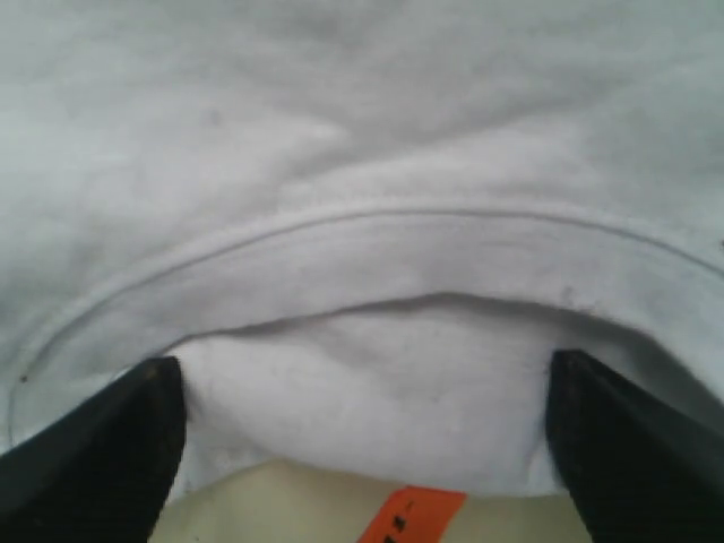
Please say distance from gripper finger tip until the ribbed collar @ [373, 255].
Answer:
1.3 in
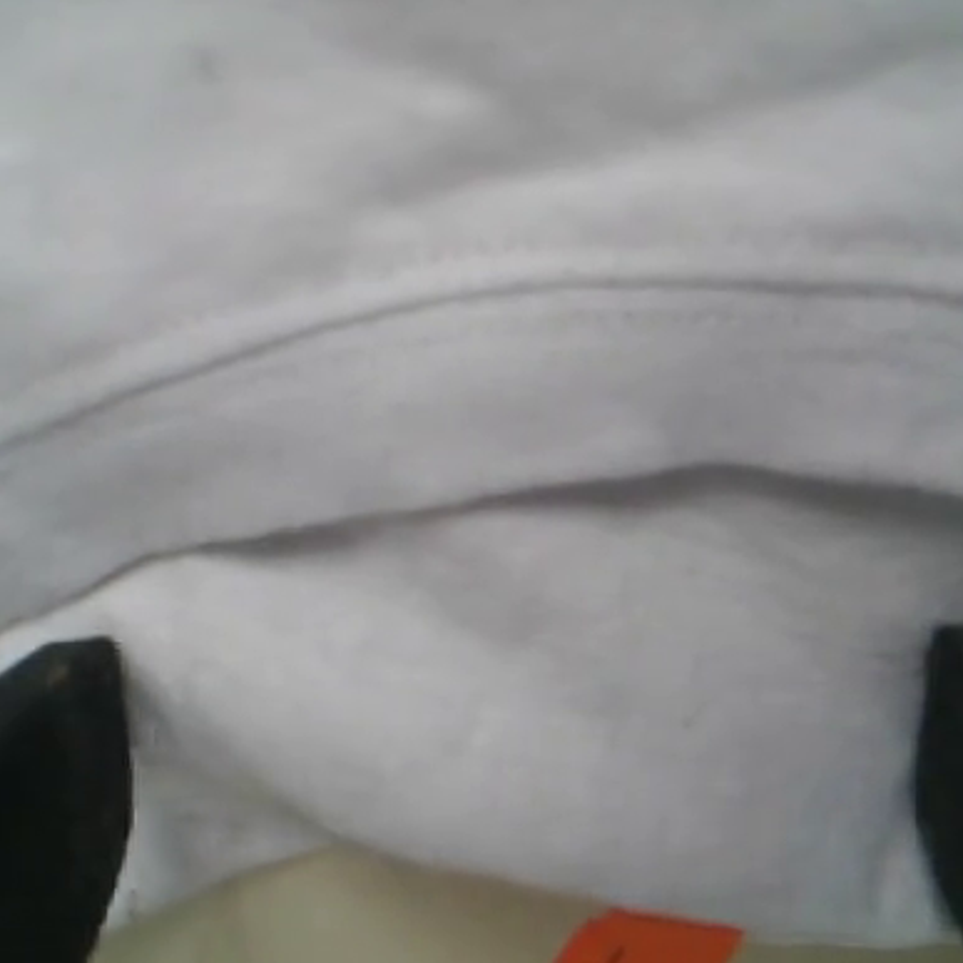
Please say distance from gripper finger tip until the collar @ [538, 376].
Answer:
1.4 in
